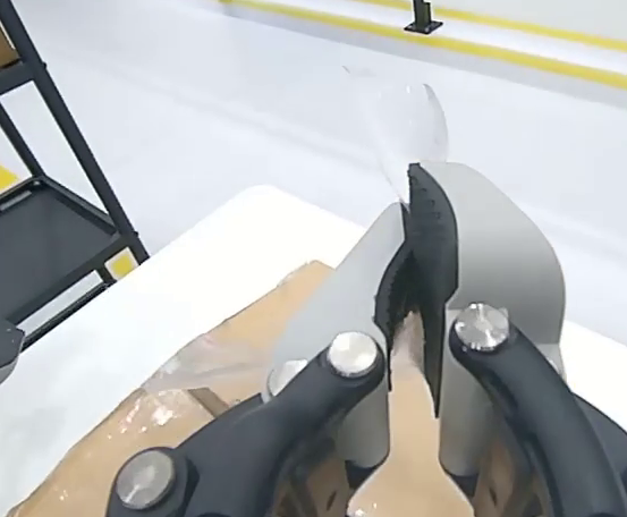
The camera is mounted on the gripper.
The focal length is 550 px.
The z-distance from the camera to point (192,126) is 203.4 cm.
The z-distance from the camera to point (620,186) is 143.9 cm.
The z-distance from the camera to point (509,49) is 201.4 cm.
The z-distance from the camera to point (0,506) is 52.9 cm.
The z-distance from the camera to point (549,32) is 199.0 cm.
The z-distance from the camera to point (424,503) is 29.5 cm.
